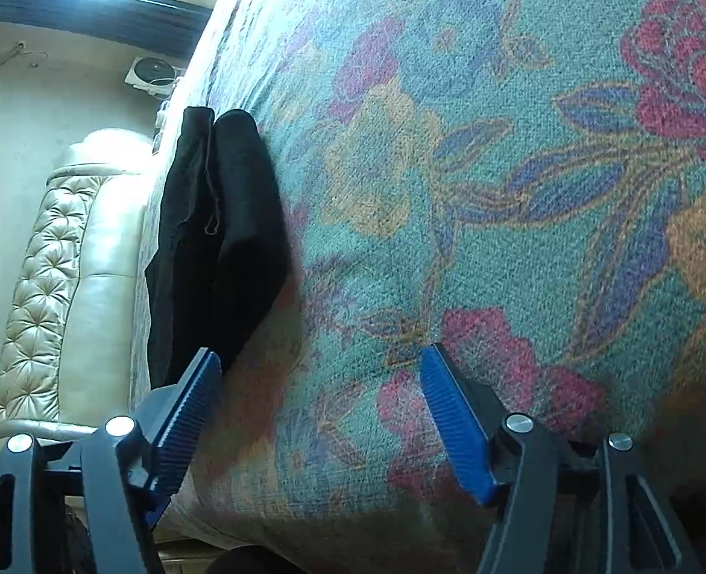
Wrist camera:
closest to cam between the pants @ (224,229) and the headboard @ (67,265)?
The pants

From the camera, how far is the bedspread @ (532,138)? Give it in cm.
9.2 centimeters

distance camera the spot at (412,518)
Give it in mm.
111 millimeters

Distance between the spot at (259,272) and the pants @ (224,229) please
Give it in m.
0.040 meters

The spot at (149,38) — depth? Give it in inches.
85.3 inches

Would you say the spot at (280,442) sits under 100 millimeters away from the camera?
Nope

